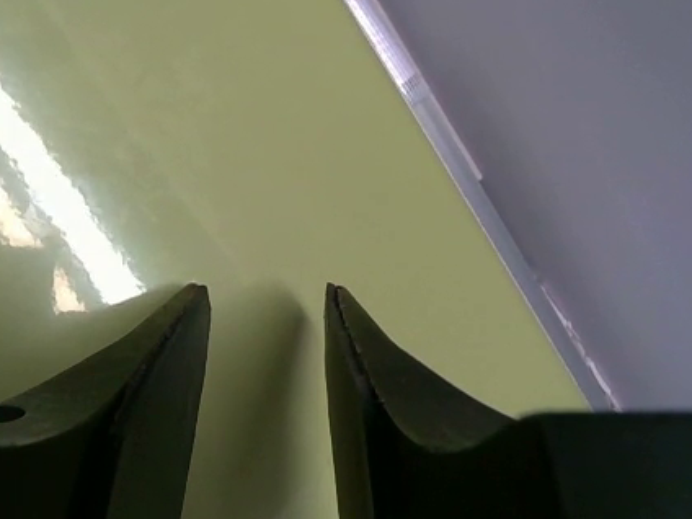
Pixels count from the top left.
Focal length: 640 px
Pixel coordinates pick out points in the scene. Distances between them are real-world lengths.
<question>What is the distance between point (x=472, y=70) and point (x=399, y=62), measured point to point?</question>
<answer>The distance is about 52mm.</answer>
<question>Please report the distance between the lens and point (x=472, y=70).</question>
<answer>It's about 433mm away.</answer>
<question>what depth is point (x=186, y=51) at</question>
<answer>Roughly 152mm from the viewpoint.</answer>
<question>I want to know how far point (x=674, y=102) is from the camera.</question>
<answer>350mm from the camera.</answer>
